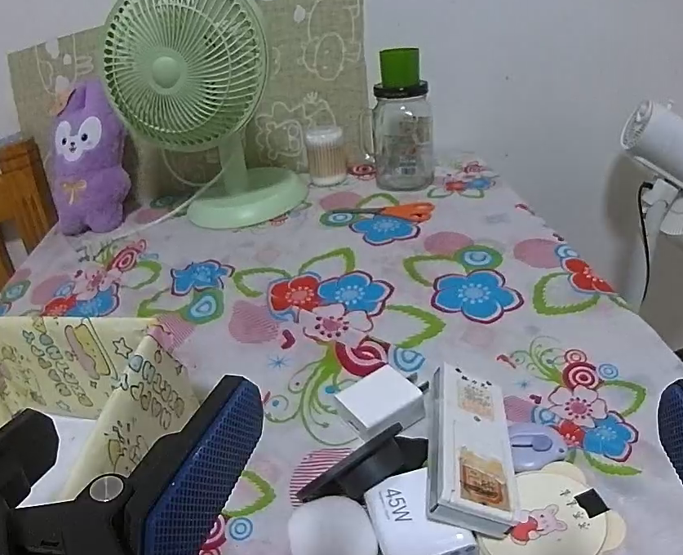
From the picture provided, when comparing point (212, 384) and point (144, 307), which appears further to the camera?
point (144, 307)

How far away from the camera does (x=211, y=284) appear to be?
1.680 feet

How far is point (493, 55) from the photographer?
708mm

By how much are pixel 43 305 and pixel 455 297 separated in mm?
467

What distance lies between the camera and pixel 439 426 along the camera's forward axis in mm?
264

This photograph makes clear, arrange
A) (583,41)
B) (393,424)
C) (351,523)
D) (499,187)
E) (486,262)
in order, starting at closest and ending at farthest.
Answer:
(351,523) → (393,424) → (486,262) → (499,187) → (583,41)

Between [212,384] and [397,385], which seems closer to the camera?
[397,385]

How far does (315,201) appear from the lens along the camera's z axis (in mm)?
665

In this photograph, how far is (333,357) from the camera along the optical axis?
389 millimetres

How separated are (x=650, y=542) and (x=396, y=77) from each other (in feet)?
1.850

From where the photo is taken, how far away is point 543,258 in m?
0.471

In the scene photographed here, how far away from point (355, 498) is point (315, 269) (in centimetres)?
28.4

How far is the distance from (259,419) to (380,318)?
0.308 meters

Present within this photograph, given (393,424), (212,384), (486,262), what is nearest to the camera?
(393,424)

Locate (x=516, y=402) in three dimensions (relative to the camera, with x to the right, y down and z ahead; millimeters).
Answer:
(115, 86, 318)

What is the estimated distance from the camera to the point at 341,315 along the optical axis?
1.442ft

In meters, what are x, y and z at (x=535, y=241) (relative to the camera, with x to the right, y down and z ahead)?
(0.204, -0.037, 0.502)

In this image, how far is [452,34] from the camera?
0.689 meters

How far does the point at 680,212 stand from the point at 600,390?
1.761 feet

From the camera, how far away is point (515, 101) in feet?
2.454

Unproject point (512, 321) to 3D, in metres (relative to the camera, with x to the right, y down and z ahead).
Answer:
(0.139, 0.038, 0.394)

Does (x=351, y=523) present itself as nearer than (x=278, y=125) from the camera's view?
Yes

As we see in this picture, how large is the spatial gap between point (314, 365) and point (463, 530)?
0.624 feet
